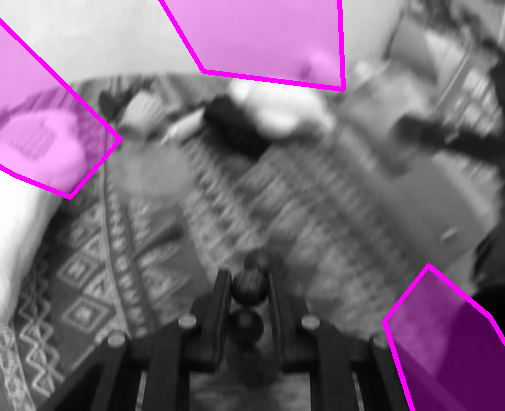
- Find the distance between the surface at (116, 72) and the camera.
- 0.503 m
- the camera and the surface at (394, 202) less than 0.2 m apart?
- no
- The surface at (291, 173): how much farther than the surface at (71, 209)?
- 0.148 m
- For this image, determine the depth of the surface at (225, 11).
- 0.504 m
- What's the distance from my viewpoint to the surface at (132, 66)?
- 0.514 m
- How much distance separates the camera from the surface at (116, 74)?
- 0.505 m
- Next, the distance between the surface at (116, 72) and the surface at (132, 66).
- 0.052 m
